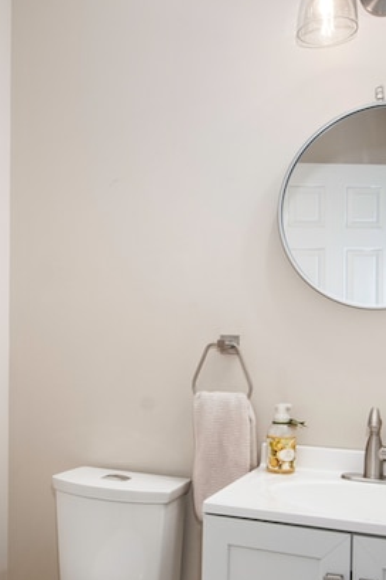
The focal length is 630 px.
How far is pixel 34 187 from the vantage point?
2191 mm

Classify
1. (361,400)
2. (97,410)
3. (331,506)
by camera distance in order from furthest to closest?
(97,410)
(361,400)
(331,506)

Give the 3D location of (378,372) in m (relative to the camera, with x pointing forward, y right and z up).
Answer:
(1.70, 0.49, -0.23)

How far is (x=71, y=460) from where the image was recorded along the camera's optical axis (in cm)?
205

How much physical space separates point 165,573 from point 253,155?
1225 millimetres

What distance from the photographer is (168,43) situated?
2.04 meters

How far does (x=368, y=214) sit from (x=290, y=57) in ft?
1.67

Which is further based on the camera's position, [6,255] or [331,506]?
[6,255]

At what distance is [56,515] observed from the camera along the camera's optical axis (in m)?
2.00

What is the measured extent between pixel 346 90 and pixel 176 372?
931 mm

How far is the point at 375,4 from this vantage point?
1767mm

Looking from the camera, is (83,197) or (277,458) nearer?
(277,458)

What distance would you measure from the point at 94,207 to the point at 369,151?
0.87 m

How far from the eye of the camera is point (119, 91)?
2.09 meters

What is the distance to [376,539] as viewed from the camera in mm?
1218

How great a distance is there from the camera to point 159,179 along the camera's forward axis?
6.59ft

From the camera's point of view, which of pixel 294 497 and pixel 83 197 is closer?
pixel 294 497

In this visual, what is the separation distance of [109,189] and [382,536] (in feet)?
4.39

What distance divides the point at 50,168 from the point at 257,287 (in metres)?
0.84

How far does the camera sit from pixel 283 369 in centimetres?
180

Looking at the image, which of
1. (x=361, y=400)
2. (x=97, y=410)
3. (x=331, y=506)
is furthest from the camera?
(x=97, y=410)

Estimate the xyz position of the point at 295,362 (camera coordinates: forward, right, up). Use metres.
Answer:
(1.79, 0.29, -0.21)

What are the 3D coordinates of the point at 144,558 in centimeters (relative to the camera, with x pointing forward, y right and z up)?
(169, -14, -75)
